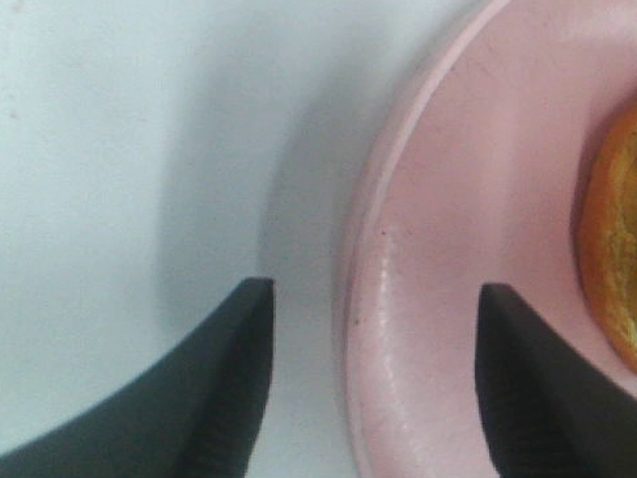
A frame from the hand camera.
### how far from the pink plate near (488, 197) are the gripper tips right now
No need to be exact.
Around 3 in.

